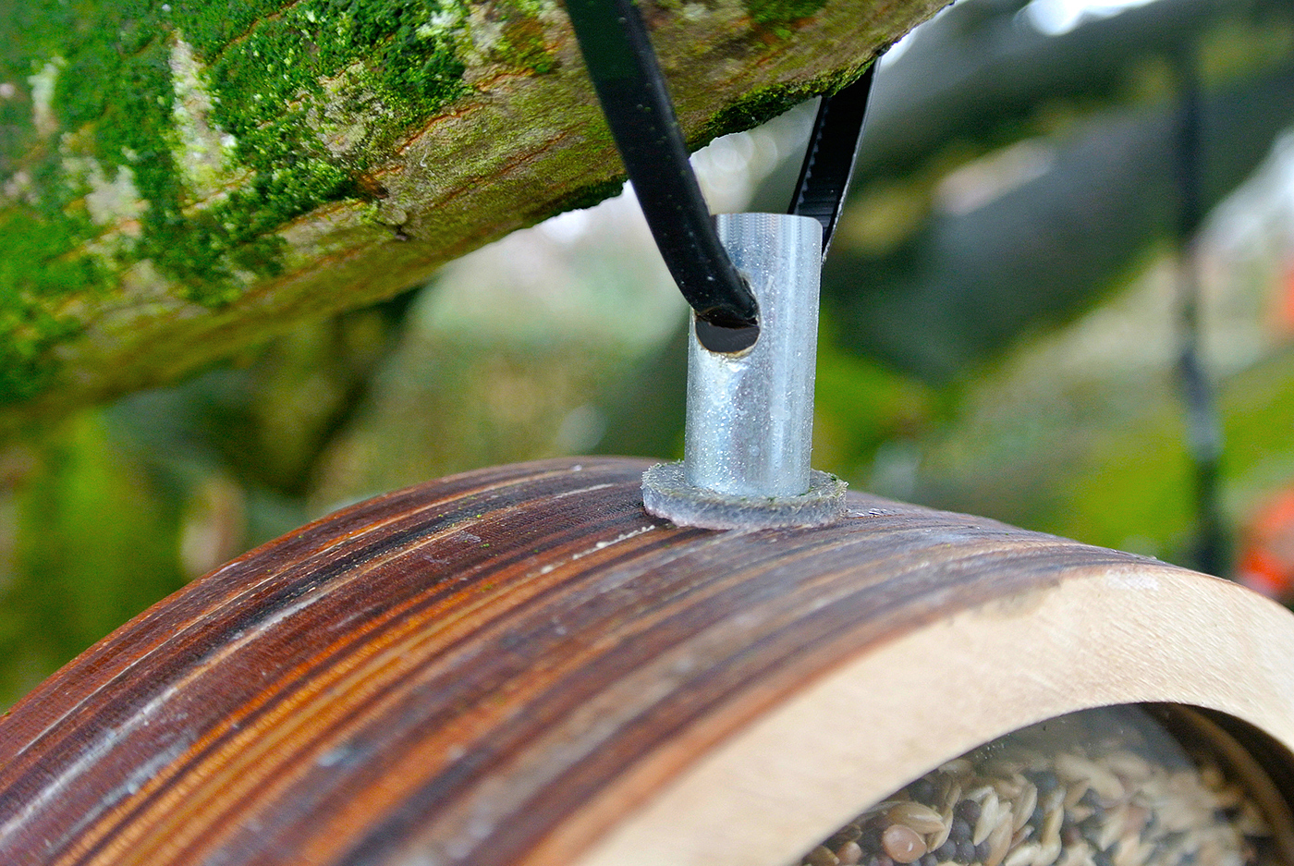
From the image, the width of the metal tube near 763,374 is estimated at 1cm.
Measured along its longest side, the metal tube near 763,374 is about 3cm.
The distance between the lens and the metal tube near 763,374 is 9cm.
